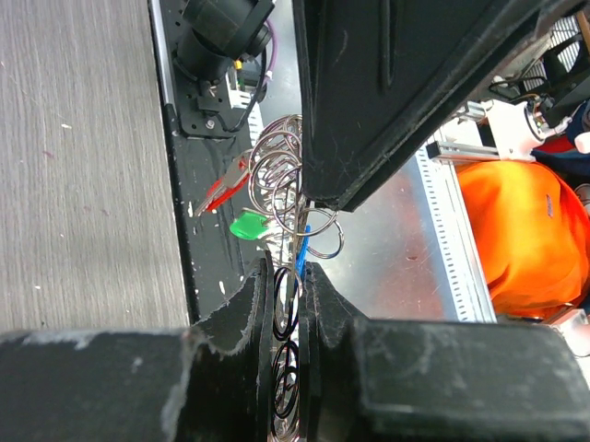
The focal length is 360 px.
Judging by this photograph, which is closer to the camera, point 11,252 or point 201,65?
point 11,252

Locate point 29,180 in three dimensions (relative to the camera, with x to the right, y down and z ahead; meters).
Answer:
(-0.243, -0.038, 0.328)

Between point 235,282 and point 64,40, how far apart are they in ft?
1.037

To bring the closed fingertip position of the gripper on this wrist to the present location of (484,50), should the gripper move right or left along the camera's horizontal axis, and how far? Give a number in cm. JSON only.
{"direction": "right", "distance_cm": 4.7}

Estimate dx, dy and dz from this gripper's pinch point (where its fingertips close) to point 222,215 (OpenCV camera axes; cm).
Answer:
(-8.3, -2.7, 28.0)

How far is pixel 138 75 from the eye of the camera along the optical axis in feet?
1.356

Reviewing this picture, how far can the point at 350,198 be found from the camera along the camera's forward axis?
10.8cm

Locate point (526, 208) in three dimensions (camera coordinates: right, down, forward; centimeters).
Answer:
(50.7, -3.2, 78.7)

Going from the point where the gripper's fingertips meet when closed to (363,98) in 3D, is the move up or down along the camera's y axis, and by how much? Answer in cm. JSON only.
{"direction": "up", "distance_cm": 5.1}

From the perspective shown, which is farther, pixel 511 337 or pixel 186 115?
pixel 186 115

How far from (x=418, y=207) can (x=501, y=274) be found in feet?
0.888

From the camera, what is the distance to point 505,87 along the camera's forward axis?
3325 millimetres

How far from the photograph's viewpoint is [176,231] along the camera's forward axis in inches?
15.65

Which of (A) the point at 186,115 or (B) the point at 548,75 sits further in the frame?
(B) the point at 548,75

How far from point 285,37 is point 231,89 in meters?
0.153

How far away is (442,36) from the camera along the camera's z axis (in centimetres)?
8.4

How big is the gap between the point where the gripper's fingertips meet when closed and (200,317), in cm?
27.0

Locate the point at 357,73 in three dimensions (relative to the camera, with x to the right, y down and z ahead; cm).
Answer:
(1.6, -3.9, 9.5)

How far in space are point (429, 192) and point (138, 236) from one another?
0.526 meters

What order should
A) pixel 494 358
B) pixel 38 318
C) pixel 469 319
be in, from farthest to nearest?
pixel 469 319 → pixel 38 318 → pixel 494 358

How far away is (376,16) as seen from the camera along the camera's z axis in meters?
0.090

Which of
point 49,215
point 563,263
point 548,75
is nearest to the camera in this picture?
point 49,215

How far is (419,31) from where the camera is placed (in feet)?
0.282

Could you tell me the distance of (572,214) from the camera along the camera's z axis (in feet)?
2.883

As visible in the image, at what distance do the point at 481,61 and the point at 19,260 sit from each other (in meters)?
0.367

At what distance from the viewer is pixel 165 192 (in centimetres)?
39.8

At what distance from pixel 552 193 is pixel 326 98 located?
95.9 cm
